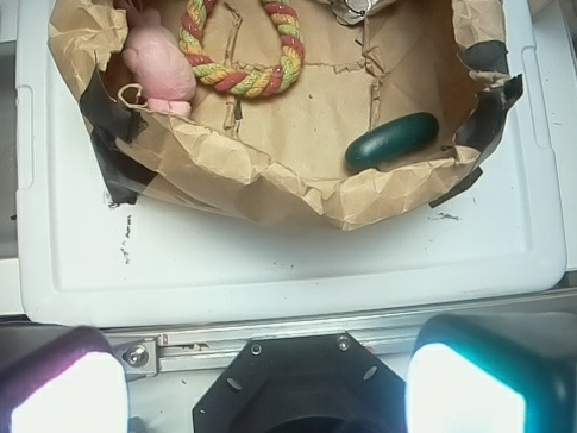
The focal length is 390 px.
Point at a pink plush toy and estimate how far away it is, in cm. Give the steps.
Position in the image: (152, 55)
Edge pixels: (131, 69), (177, 45)
Span in the image = √((177 - 131)² + (69 - 45)²) = 52 px
Physical span ≈ 3.6 cm
Distance = focal length × physical span / span in the image = 390 × 3.6 / 52 = 27.0 cm
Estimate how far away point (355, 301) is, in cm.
29.9
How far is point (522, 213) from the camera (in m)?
0.304
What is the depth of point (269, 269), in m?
0.302
